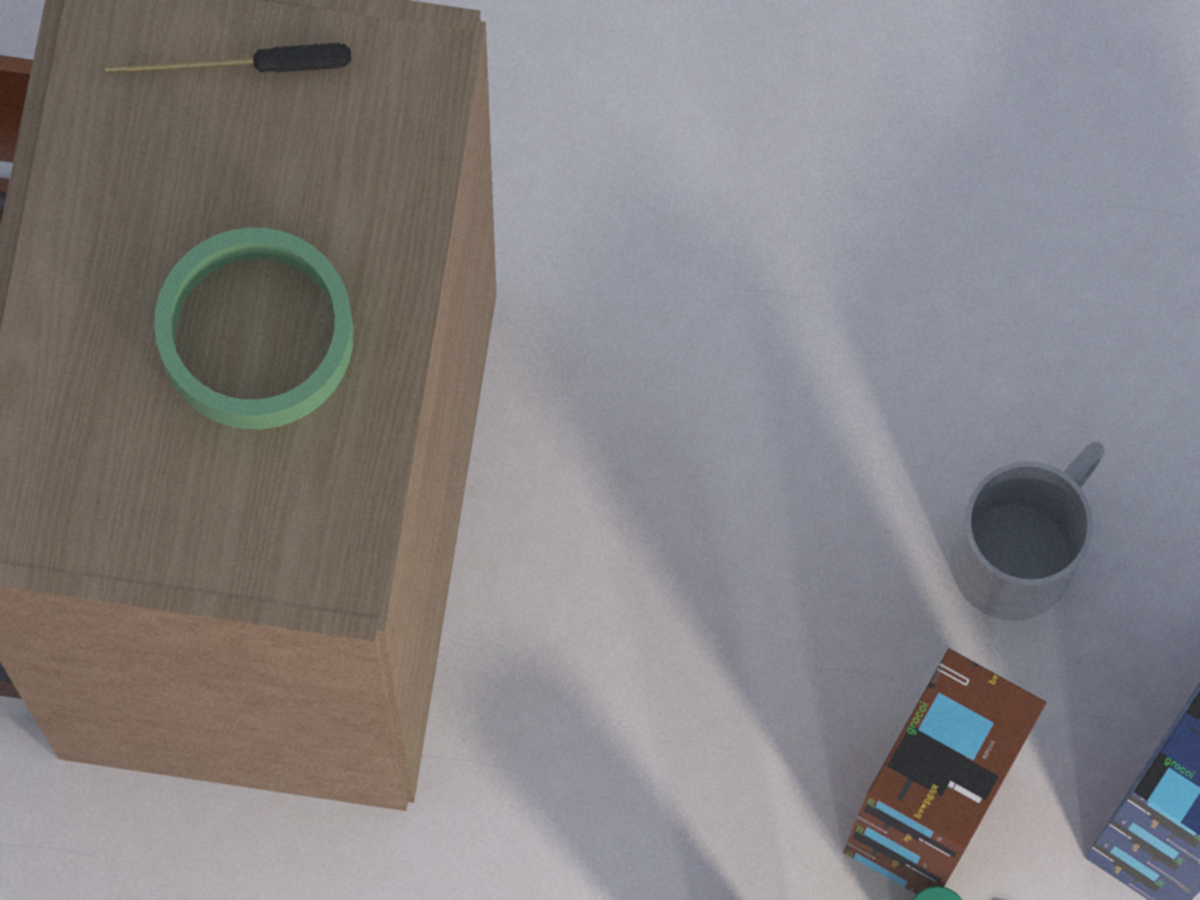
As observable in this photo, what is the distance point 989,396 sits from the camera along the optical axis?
238.3 cm

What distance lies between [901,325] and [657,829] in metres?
0.328

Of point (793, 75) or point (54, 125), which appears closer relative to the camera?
point (54, 125)

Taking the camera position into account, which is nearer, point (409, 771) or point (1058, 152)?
point (409, 771)

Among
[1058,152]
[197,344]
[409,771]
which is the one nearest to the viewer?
[197,344]

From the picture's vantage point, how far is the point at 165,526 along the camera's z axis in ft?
6.264

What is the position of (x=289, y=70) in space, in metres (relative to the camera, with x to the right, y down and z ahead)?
(-0.148, -0.180, 1.963)

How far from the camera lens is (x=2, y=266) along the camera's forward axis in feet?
6.414

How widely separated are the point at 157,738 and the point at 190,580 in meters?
0.327

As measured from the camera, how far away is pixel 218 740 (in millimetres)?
2192

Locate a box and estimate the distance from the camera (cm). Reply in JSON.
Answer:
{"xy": [942, 774], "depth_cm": 214.1}

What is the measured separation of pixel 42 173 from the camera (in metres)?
1.954

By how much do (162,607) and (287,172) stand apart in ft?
0.716

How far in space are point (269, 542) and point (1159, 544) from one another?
2.149 ft

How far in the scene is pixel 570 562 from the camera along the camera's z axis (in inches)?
92.68

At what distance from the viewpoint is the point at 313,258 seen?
1.919 meters

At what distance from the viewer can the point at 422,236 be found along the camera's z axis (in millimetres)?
1948

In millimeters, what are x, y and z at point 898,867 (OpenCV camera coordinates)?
(164, 229, 2265)
